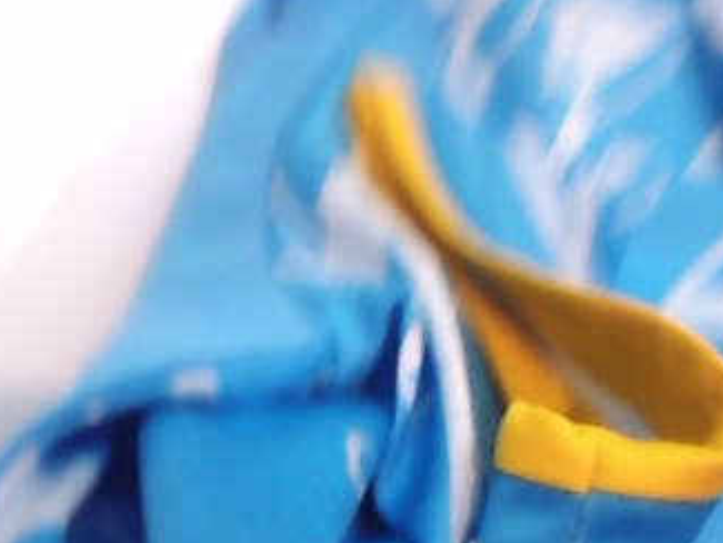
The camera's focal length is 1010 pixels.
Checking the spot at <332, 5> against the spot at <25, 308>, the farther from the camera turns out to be the spot at <332, 5>.
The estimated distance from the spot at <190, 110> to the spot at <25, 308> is 6.4cm.
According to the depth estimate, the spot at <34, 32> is 23.7cm from the camera.
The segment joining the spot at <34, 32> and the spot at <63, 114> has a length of 1.9cm.
